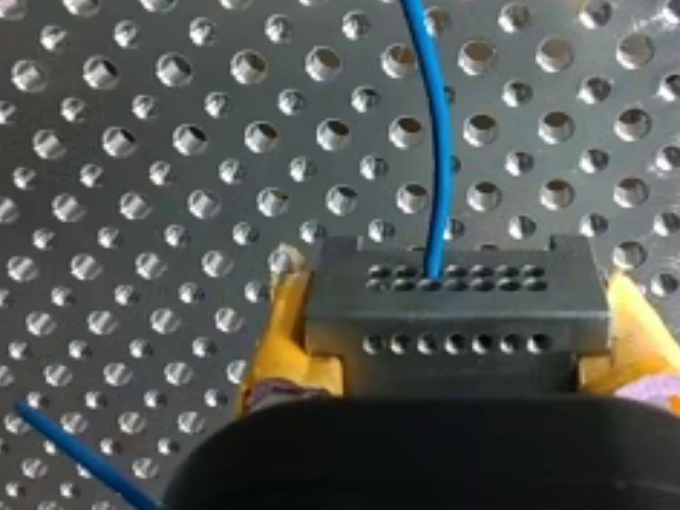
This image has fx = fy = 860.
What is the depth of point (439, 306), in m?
0.121
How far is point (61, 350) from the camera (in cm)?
27.6
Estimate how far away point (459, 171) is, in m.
0.239
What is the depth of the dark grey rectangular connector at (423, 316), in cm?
11.9
